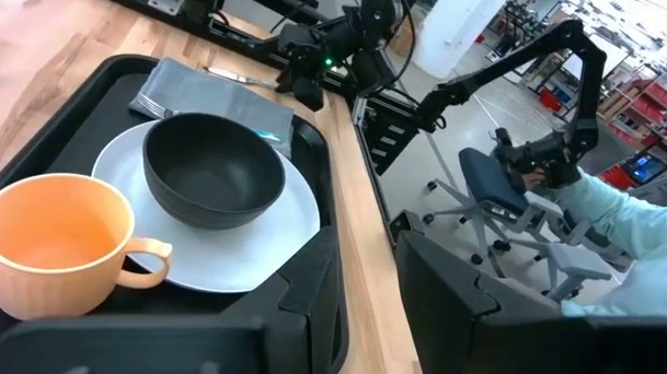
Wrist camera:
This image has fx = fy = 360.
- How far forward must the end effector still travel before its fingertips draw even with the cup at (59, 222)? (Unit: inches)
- About 6.6 inches.
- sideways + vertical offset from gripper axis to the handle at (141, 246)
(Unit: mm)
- To center the handle at (141, 246) on the tool axis, the gripper moves 167 millimeters left and 91 millimeters down.
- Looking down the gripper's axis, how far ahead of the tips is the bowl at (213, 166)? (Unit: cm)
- 32.8 centimeters more.
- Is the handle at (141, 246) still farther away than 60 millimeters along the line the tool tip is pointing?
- yes
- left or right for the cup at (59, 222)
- The cup at (59, 222)? left.
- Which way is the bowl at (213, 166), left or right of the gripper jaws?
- Left for the bowl at (213, 166).
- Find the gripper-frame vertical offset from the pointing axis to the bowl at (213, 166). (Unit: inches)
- The up/down move of the end effector in its own frame that lines it up with the bowl at (213, 166) is 3.1 inches down.
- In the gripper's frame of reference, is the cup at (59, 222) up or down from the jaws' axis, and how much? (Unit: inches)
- The gripper's vertical error to the cup at (59, 222), expressed in its own frame, is 3.1 inches down.
